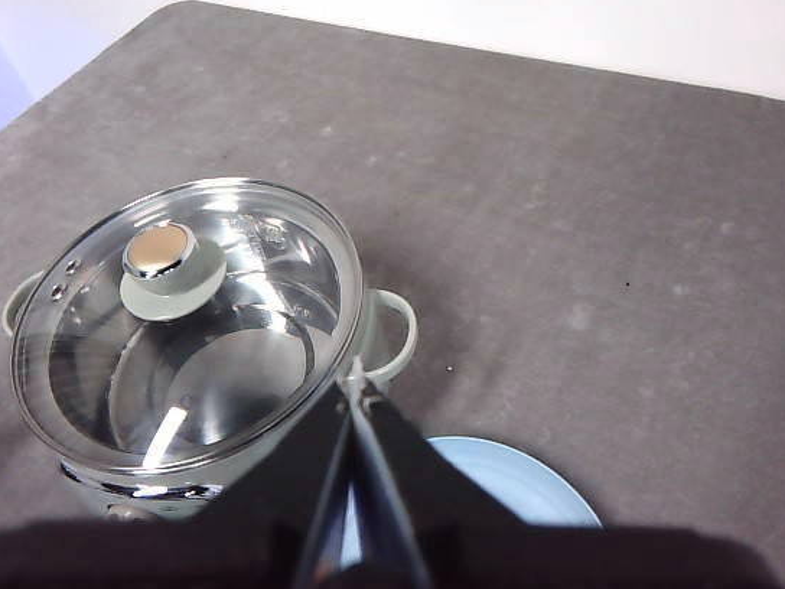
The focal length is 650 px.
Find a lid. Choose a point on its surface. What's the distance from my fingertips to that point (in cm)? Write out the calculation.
Where the fingertips would meet: at (353, 394), depth ≈ 13.4 cm
Lid: at (137, 386), depth ≈ 51.5 cm
Forward = object depth − fingertip depth = 51.5 − 13.4 = 38.1 cm
Right of the fingertips ≈ -17.0 cm
Down from the fingertips ≈ 6.7 cm
Total distance = √(forward² + right² + down²) = √(38.1² + (-17.0)² + 6.7²) = 42.3 cm
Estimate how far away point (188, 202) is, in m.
0.500
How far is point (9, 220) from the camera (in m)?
0.741
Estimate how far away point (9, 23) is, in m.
1.357
